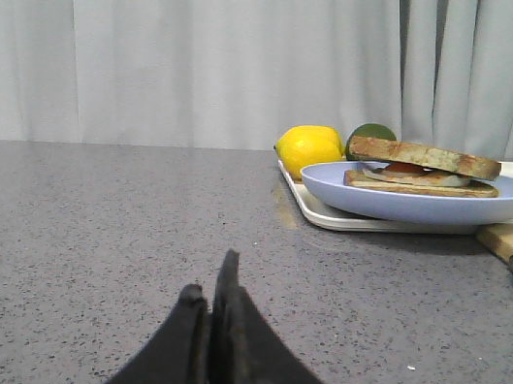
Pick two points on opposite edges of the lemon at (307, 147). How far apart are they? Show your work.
Physical size ≈ 8.4 cm
Edges: (282, 160), (337, 133)
Size in pixels = sqrt((337 - 282)^2 + (160 - 133)^2) = 61 px
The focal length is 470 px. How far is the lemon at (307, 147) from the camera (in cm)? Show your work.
Depth = focal length * physical size / size in pixels = 470 * 8.4 / 61 = 64.7 cm
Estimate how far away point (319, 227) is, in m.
0.460
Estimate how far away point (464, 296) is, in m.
0.340
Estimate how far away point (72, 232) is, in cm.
42.7
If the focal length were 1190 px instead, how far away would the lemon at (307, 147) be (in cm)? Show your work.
Depth = focal length * physical size / size in pixels = 1190 * 8.4 / 61 = 163.9 cm
